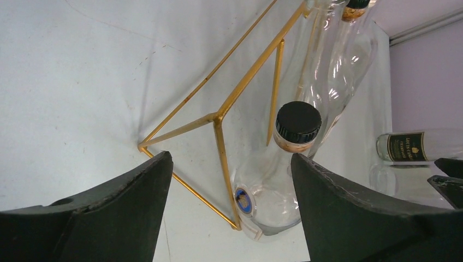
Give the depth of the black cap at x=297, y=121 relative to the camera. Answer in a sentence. In camera coordinates, the black cap at x=297, y=121 has a depth of 0.151m.
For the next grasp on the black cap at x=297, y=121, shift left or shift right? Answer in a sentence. Aligning the TCP with the black cap at x=297, y=121 requires a shift to the right.
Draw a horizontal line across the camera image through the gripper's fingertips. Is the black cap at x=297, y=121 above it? Yes.
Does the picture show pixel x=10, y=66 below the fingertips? No.
